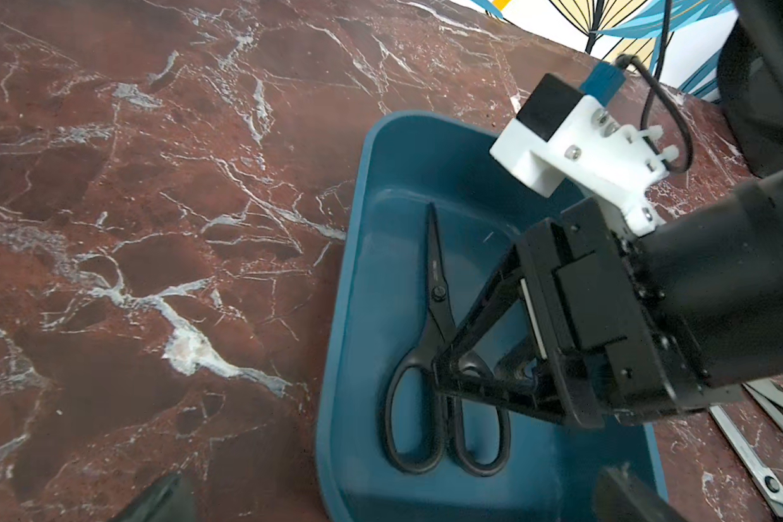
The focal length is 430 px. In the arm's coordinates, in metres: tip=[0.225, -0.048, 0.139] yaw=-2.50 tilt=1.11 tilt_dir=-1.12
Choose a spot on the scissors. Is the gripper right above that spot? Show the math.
Scissors: pixel (434, 330)
Where the gripper would land: (323, 515)
Offset right in the picture: about 0.074 m
Offset up in the picture: about 0.101 m
Picture right, in the arm's axes = (cos(yaw), sin(yaw)) = (cos(-2.50), sin(-2.50)) = (-0.801, -0.598)
Picture up, in the arm's axes = (-sin(yaw), cos(yaw)) = (0.598, -0.801)
Move = offset right * picture right + offset up * picture up = 0.074 * (-0.801, -0.598) + 0.101 * (0.598, -0.801) = (0.001, -0.125) m
Target = tip + move = (0.225, -0.048) + (0.001, -0.125) = (0.226, -0.173) m
Distance to move = sqrt(0.001^2 + (-0.125)^2) = 0.125 m
Lined up (within 0.02 m)? 0.125 >= 0.02, so no
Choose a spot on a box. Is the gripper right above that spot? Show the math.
Box: pixel (351, 266)
Where the gripper would land: (323, 515)
Offset right in the picture: about 0.004 m
Offset up in the picture: about 0.097 m
Picture right, in the arm's axes = (cos(yaw), sin(yaw)) = (cos(-2.50), sin(-2.50)) = (-0.801, -0.598)
Picture up, in the arm's axes = (-sin(yaw), cos(yaw)) = (0.598, -0.801)
Move = offset right * picture right + offset up * picture up = 0.004 * (-0.801, -0.598) + 0.097 * (0.598, -0.801) = (0.055, -0.080) m
Target = tip + move = (0.225, -0.048) + (0.055, -0.080) = (0.280, -0.128) m
Distance to move = sqrt(0.055^2 + (-0.080)^2) = 0.097 m
Lined up (within 0.02 m)? 0.097 >= 0.02, so no
